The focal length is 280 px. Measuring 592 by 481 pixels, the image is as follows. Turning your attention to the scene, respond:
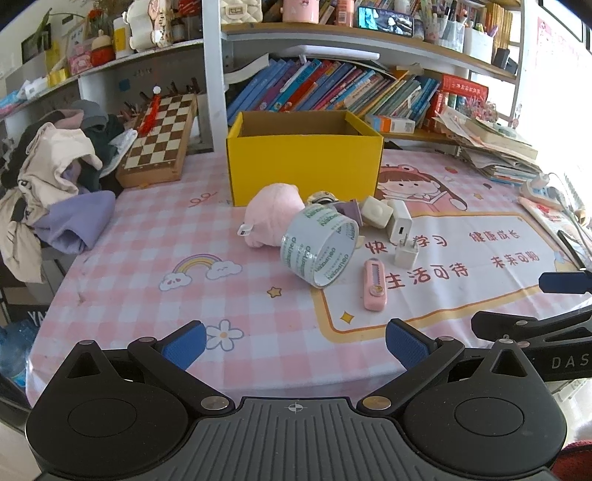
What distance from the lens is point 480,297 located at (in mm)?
297

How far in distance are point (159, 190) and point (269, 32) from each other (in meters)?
0.50

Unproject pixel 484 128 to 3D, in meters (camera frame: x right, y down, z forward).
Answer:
(0.503, -0.342, 0.559)

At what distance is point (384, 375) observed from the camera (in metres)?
0.23

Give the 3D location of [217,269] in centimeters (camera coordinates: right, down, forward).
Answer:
(-9.9, 1.8, 33.3)

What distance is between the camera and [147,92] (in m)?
0.73

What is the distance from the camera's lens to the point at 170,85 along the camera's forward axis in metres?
0.73

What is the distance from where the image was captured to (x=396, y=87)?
2.180 feet

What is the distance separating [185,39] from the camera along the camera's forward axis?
0.52 m

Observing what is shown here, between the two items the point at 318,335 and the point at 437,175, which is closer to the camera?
the point at 318,335

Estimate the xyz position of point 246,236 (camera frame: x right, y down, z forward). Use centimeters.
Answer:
(-6.2, -2.4, 33.9)

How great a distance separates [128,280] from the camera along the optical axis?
314 mm

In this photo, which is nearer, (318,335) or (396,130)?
(318,335)

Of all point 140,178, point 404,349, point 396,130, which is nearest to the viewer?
point 404,349

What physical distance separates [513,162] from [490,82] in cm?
42.2

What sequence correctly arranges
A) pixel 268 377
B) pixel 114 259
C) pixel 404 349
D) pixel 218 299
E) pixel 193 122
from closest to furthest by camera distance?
pixel 404 349, pixel 268 377, pixel 218 299, pixel 114 259, pixel 193 122

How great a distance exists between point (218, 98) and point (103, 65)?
15.13 inches

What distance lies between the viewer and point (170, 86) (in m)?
0.73

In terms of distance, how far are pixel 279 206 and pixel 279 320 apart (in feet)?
0.42

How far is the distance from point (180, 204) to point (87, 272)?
0.20 meters

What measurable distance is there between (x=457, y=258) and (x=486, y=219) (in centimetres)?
17.6

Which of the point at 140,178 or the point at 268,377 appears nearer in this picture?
the point at 268,377

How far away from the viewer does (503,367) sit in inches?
2.78
